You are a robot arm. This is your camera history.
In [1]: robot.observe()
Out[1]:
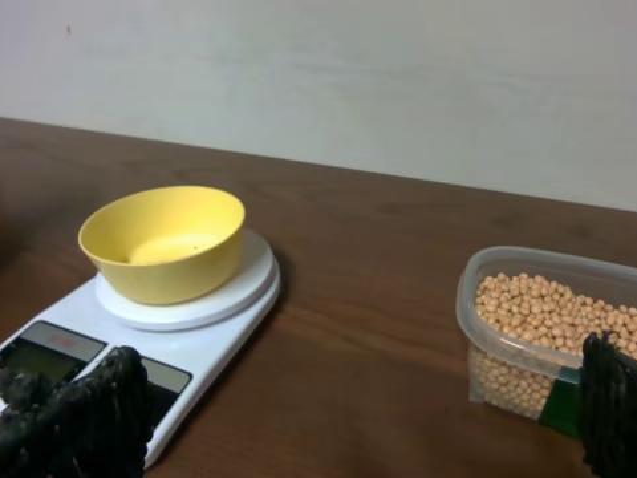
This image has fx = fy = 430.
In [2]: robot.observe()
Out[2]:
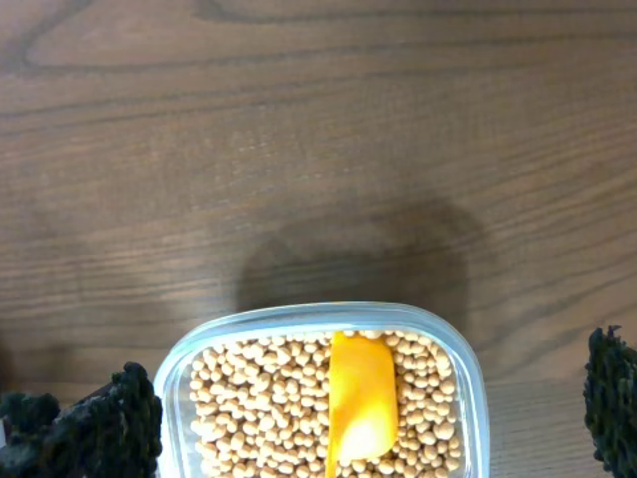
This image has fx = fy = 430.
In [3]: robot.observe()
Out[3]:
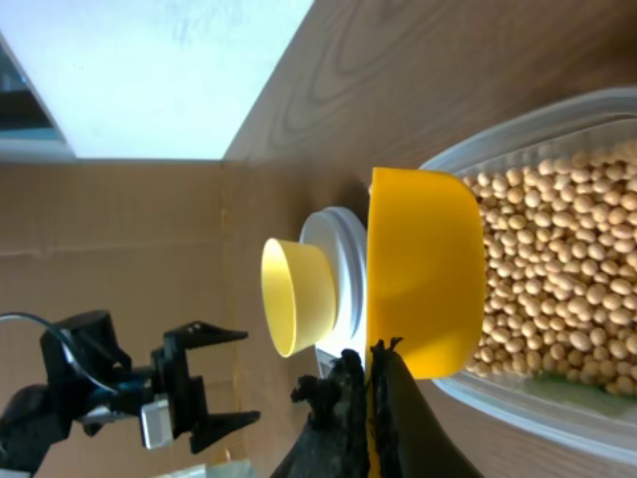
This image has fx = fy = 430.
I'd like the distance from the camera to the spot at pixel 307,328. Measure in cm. 40.0 cm
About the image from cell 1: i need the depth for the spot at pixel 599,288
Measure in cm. 29.3 cm
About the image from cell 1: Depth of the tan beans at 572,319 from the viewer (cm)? 26.6 cm
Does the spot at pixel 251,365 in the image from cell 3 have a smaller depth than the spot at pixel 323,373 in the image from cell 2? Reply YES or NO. NO
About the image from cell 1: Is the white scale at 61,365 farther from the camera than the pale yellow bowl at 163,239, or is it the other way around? The pale yellow bowl
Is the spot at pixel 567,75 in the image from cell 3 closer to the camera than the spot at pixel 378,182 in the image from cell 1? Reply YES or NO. YES
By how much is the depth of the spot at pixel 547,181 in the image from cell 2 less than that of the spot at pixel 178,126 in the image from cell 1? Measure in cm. 46.7 cm
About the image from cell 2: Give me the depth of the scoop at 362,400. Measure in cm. 20.5 cm
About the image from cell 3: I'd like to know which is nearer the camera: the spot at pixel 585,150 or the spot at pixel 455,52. The spot at pixel 585,150
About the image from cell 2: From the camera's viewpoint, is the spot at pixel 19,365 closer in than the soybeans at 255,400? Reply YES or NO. NO
